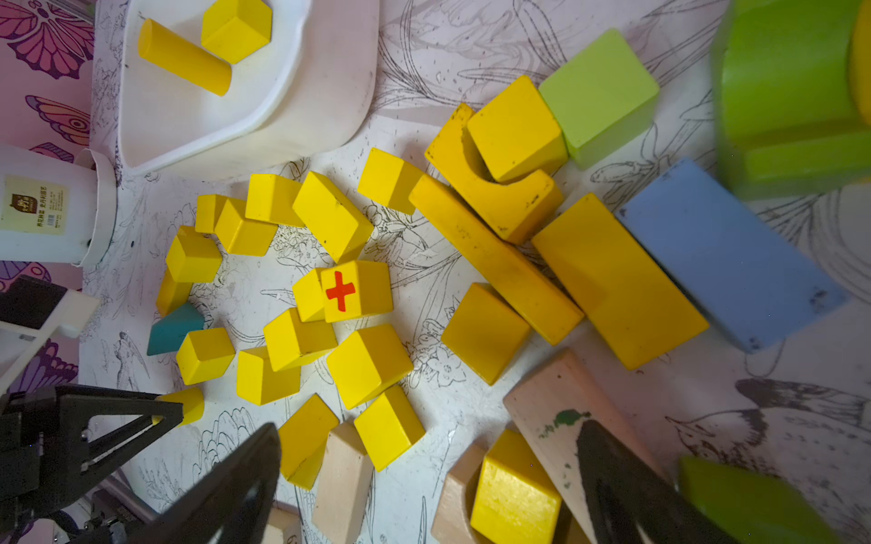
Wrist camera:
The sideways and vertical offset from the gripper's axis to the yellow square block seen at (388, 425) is 2 cm to the left and 6 cm down.
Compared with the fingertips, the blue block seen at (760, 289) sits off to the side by 11 cm to the right.
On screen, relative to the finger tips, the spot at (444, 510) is lower.
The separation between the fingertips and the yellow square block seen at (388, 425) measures 8 cm.
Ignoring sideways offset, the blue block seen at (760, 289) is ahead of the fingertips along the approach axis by 2 cm.
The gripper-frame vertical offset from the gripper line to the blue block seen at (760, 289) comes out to 4 cm up.
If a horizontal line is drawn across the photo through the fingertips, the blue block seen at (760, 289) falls above it.
